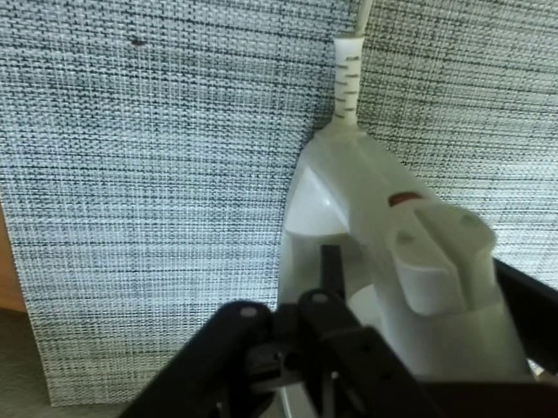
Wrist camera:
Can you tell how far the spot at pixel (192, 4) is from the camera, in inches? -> About 8.0 inches.
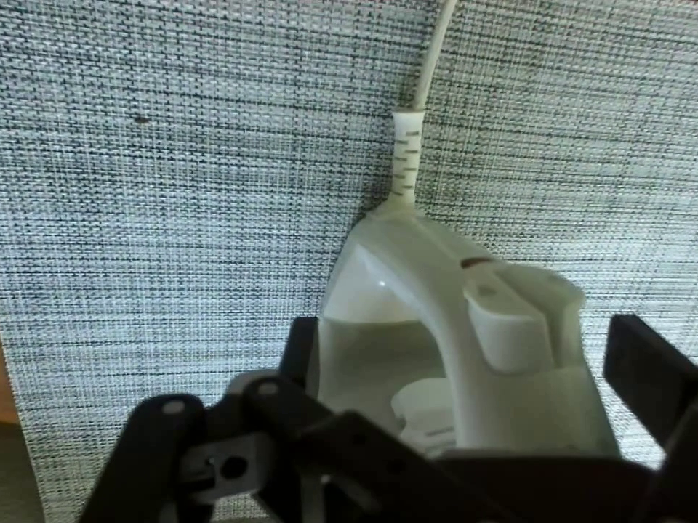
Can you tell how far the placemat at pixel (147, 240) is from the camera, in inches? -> About 9.5 inches.
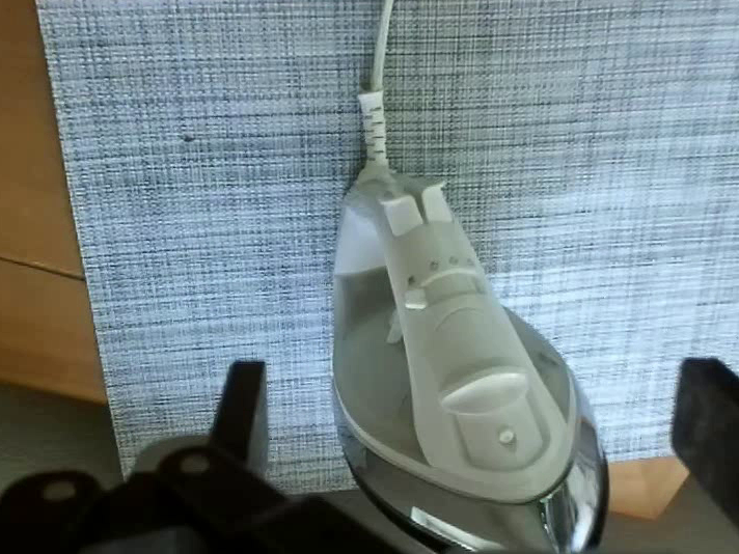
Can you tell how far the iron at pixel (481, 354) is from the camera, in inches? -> About 10.1 inches.
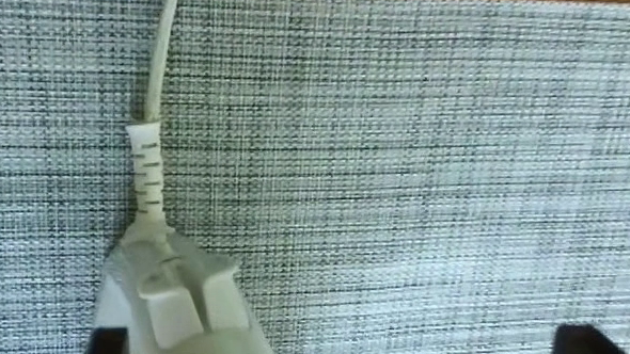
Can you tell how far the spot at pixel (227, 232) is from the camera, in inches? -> About 13.2 inches.
